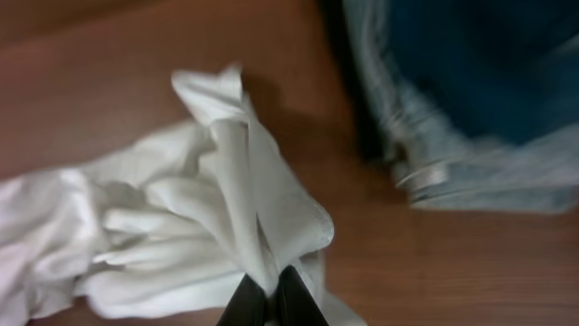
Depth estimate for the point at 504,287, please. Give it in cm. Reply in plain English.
Approximately 30.2 cm.

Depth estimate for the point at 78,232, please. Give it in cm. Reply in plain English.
Approximately 35.6 cm.

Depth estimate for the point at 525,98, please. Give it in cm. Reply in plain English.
Approximately 21.9 cm.

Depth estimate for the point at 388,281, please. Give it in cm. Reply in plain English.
Approximately 32.3 cm.

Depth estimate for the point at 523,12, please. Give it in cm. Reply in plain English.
Approximately 21.0 cm.

